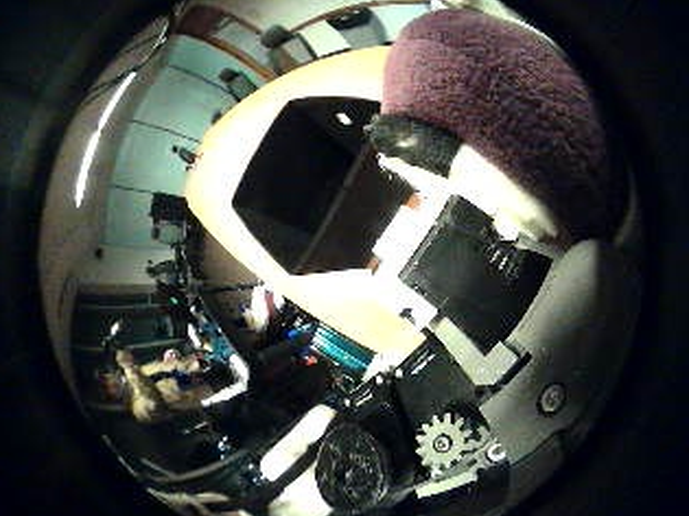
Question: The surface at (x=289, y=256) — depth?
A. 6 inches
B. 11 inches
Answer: B. 11 inches

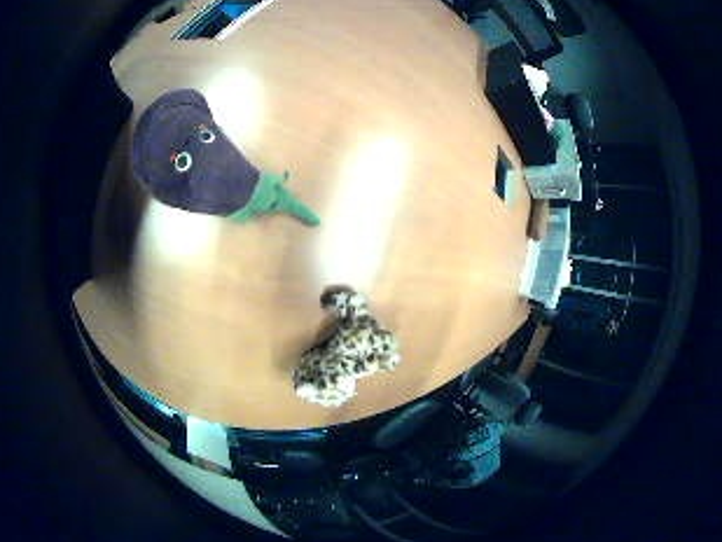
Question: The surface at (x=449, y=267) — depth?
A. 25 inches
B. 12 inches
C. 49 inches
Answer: B. 12 inches

